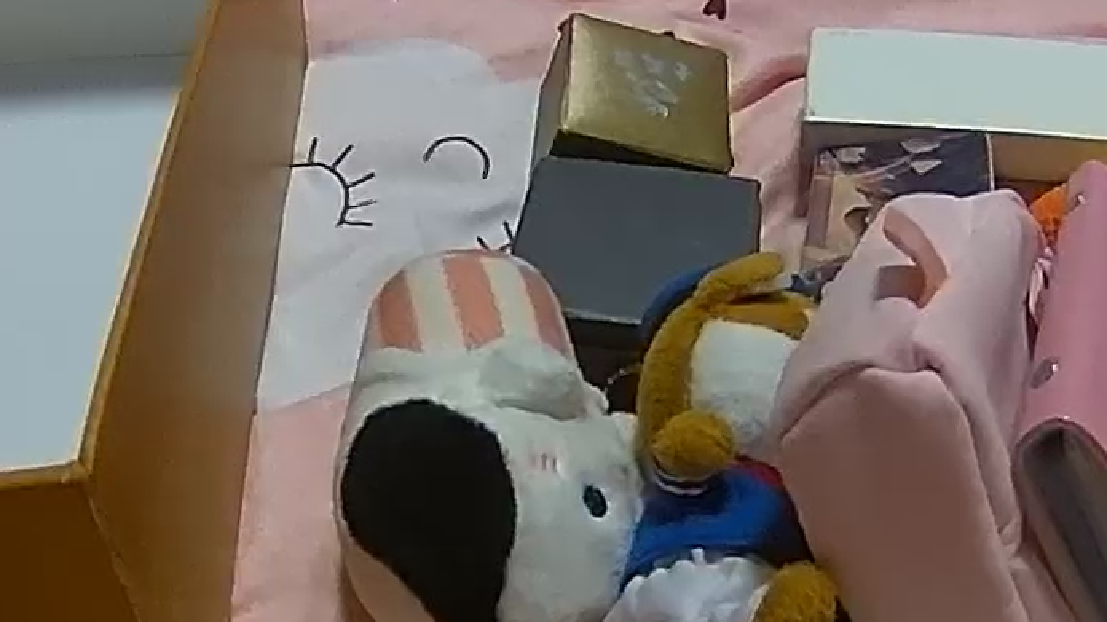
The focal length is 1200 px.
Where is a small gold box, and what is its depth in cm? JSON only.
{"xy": [635, 96], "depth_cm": 38.3}
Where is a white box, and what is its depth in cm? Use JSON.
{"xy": [1051, 104], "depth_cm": 36.0}
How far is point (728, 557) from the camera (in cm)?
24.2
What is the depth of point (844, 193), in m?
0.36
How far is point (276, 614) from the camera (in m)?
0.29
